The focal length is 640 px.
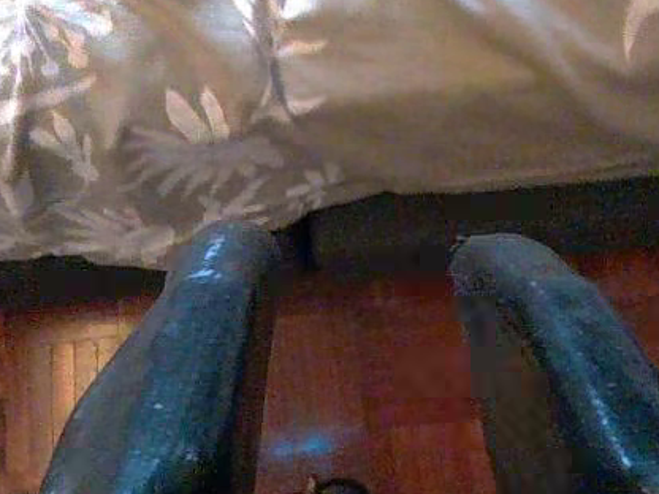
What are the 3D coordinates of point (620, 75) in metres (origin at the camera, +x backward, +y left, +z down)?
(-0.324, -0.153, -0.090)

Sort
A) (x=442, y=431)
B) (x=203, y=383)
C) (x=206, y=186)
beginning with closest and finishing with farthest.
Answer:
(x=203, y=383)
(x=206, y=186)
(x=442, y=431)

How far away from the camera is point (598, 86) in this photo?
1.091ft

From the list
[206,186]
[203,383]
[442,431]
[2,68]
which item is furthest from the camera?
[442,431]

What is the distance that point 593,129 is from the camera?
1.211ft

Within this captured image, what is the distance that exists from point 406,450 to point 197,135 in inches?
19.76

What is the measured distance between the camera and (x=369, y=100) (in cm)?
32.7

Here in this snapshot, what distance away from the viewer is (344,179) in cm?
40.2

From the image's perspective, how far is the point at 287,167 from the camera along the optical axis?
0.373 m

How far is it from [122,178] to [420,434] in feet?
1.594

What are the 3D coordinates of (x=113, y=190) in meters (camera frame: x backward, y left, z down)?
(-0.370, 0.127, -0.033)

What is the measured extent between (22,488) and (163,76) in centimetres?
61.4

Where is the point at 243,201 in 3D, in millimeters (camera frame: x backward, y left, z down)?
(-407, 56, -29)

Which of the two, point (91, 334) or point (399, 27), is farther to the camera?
point (91, 334)

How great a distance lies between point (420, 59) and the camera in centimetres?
31.4

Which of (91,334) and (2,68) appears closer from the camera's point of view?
(2,68)

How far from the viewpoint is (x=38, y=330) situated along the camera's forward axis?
0.752 metres

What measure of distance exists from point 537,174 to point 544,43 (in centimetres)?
13.0

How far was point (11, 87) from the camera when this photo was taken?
0.302 meters

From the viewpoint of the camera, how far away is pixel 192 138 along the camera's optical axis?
1.088 feet

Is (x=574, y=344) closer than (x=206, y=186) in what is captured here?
Yes

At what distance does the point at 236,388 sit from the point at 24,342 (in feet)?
2.548

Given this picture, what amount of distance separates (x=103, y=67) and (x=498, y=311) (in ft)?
0.883
